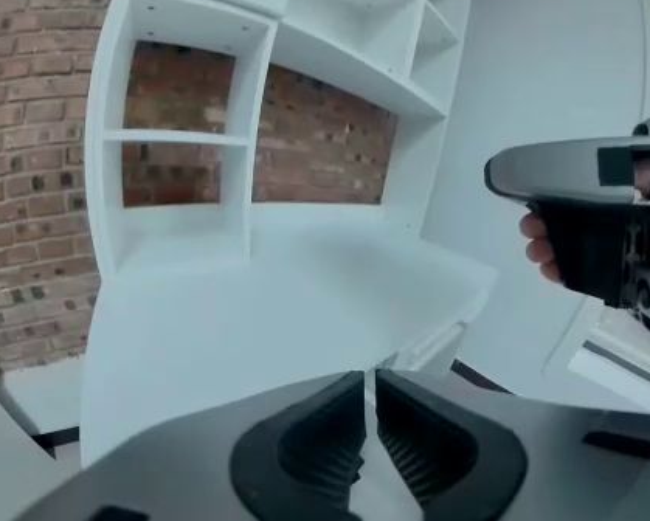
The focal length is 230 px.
**Question:** Please report the distance between the lens and pixel (511, 89). (Unit: inches) Just the number.
**Answer:** 26.1

**Question:** Range to pixel (559, 152) (inches)? Just the number.
**Answer:** 2.6

**Question:** Between pixel (529, 275) and pixel (213, 53), what's closest to the camera?
**Answer:** pixel (213, 53)

**Question:** What's the z-distance of pixel (359, 262) from the camera (inches)? Just the number.
**Answer:** 23.3

**Question:** depth of pixel (269, 323)
(Unit: inches) Just the number.
**Answer:** 13.8

**Question:** Please report the distance between the lens and pixel (306, 231). (Unit: inches) Just the number.
**Answer:** 29.1

**Question:** Give me the direct distance from pixel (511, 89) to pixel (559, 152). (Unit: inches) Just the number.
**Answer:** 45.1

**Question:** From pixel (269, 323), how far is pixel (359, 262) (inches)? Just the number.
**Answer:** 12.2

